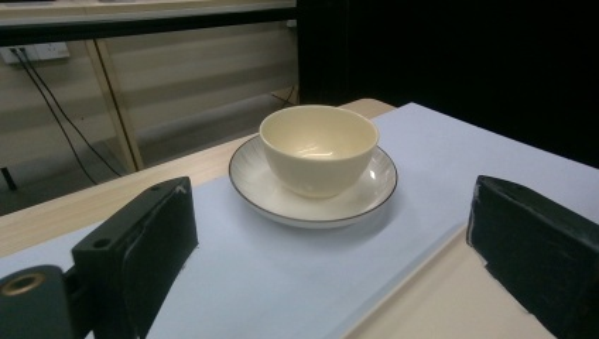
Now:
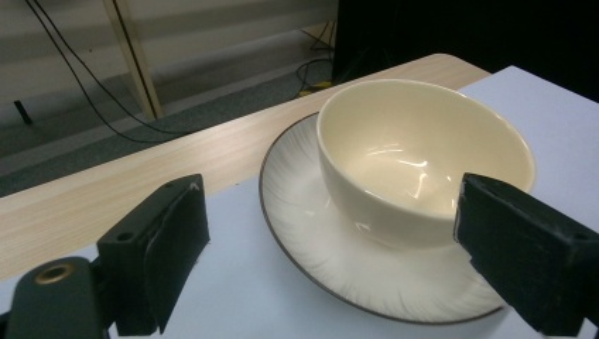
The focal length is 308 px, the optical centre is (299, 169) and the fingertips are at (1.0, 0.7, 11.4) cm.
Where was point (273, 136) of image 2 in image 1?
[237, 146]
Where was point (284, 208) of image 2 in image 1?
[246, 185]
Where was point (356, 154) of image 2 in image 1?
[290, 150]
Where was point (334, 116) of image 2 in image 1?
[271, 126]
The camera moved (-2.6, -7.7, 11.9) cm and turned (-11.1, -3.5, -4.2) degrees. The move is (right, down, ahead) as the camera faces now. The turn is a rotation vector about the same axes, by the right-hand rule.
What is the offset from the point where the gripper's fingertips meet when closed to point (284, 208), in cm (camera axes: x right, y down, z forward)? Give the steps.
Same point in image 1: (246, 185)
Lens distortion: small
With the camera's turn undone = (246, 185) rotated by (11.1, 3.5, 4.2) degrees = (266, 122)
Disparity in y = 122 - 208 = -86 px
Pixels from centre = 122 - 169 = -47 px
Depth = (focal length · move down - pixels from centre · move ahead) / disparity = (308 · (-7.7) - (-47) · 11.9) / (-86) = (-2371.6 - (-559.3)) / (-86) = -1812.3 / (-86) = 21.1 cm
Right of the camera = (x - centre x) · depth / focal length = (284 - 299) · 21.1 / 308 = -1.0 cm
Down from the camera = (y - centre y) · depth / focal length = (208 - 169) · 21.1 / 308 = 2.7 cm
From the fingertips = (right, down, depth) - fingertips = (-1.0, 2.7, 21.1) - (1.0, 0.7, 11.4) = (-2.0, 2.0, 9.7) cm
Between the fingers? no
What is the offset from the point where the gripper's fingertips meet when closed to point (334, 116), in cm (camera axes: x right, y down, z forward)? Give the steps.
Same point in image 1: (271, 126)
Lens distortion: small
With the camera's turn undone = (271, 126) rotated by (11.1, 3.5, 4.2) degrees = (295, 62)
Disparity in y = 62 - 116 = -54 px
Pixels from centre = 62 - 169 = -107 px
Depth = (focal length · move down - pixels from centre · move ahead) / disparity = (308 · (-7.7) - (-107) · 11.9) / (-54) = (-2371.6 - (-1273.3)) / (-54) = -1098.3 / (-54) = 20.3 cm
Right of the camera = (x - centre x) · depth / focal length = (334 - 299) · 20.3 / 308 = 2.3 cm
Down from the camera = (y - centre y) · depth / focal length = (116 - 169) · 20.3 / 308 = -3.5 cm
From the fingertips = (right, down, depth) - fingertips = (2.3, -3.5, 20.3) - (1.0, 0.7, 11.4) = (1.3, -4.2, 8.9) cm
Between the fingers? no
